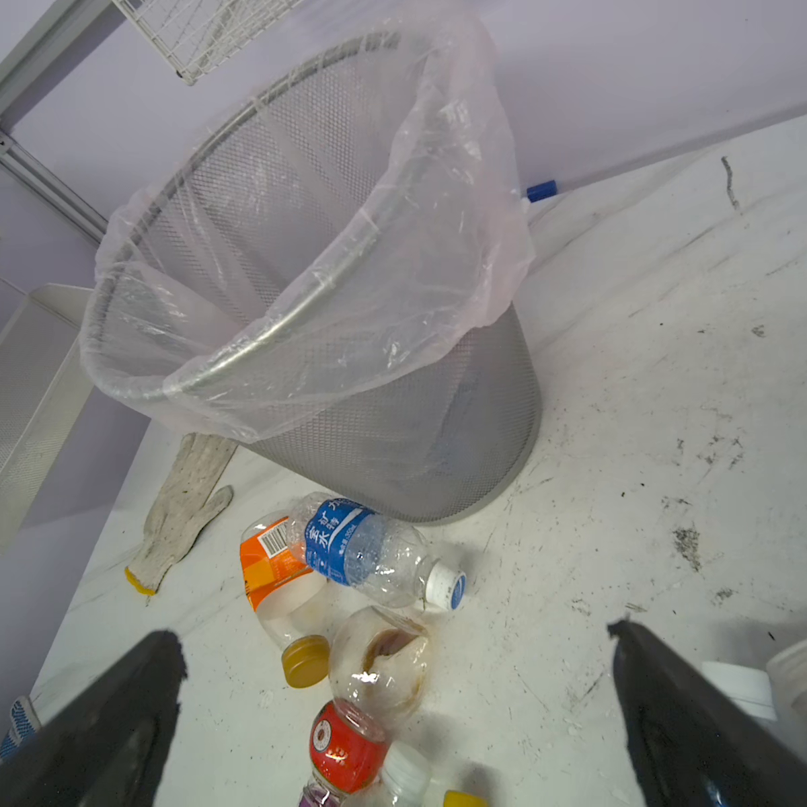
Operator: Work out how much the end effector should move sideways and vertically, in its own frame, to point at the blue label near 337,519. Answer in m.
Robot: 0.042 meters to the left; 0.181 meters down
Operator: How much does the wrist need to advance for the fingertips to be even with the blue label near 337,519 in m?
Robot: 0.241 meters
